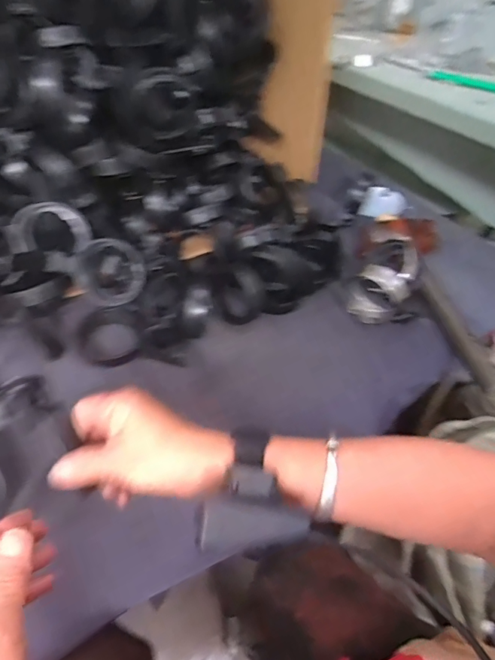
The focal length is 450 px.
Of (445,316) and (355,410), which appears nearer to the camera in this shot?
(355,410)

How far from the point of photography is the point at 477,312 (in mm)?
735

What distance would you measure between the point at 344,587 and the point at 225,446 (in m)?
0.222

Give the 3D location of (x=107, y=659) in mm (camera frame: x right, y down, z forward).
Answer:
(-114, 269, 369)

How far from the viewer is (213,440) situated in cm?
31.5

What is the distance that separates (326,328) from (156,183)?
0.266 meters

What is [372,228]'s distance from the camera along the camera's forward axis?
0.602 meters

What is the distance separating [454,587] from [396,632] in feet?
0.646

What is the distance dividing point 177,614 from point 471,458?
0.519 metres

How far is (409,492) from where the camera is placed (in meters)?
0.309

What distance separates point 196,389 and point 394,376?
0.720 feet

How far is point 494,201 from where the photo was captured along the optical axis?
2.214 feet

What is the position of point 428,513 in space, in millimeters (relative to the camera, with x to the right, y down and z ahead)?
(122, 124, 304)

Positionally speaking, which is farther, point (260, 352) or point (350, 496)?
point (260, 352)

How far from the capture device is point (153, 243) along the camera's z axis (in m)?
0.552

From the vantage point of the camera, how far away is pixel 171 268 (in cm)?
53.4

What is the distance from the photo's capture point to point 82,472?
1.037 ft

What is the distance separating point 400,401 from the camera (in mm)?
491

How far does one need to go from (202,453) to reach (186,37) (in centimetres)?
46.3

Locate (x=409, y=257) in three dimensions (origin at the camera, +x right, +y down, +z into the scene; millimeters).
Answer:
(197, -88, 549)

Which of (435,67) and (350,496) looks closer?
(350,496)

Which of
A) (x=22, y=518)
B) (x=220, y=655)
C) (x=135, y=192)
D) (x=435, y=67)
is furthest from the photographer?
(x=220, y=655)

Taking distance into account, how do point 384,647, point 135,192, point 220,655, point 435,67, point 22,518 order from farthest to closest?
point 220,655, point 435,67, point 135,192, point 384,647, point 22,518
